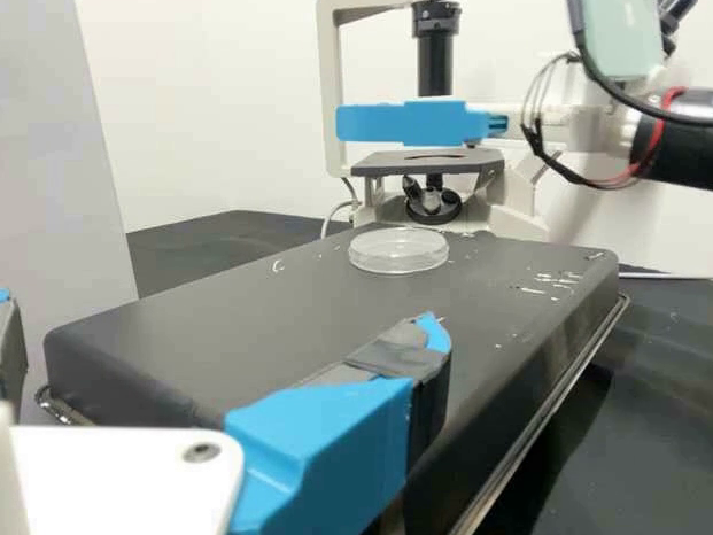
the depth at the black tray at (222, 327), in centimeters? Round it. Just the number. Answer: 29
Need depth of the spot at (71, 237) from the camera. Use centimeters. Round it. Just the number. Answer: 33
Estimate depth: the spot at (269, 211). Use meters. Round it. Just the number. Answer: 1.11
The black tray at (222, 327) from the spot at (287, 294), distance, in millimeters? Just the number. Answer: 62
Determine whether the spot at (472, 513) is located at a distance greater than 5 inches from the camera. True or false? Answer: true
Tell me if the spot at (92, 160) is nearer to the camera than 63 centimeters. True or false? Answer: true
